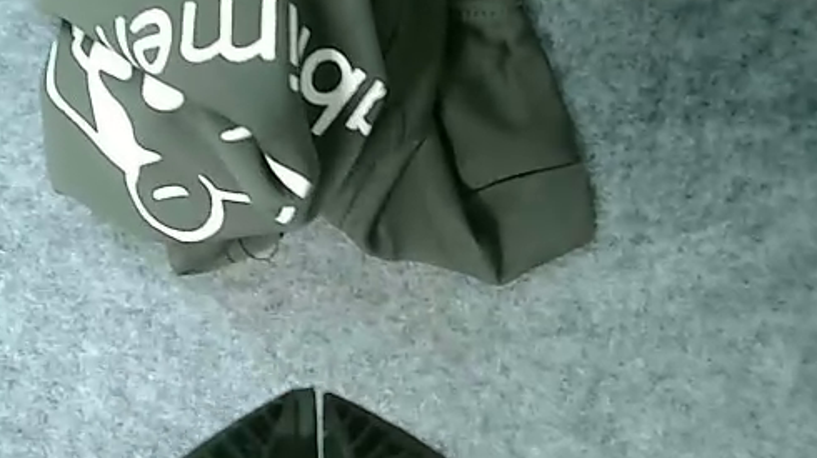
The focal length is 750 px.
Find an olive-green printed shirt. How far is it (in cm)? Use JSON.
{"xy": [275, 65], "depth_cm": 14.8}
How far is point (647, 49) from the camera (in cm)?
21.6
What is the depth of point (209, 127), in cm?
16.2
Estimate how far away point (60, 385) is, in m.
0.277
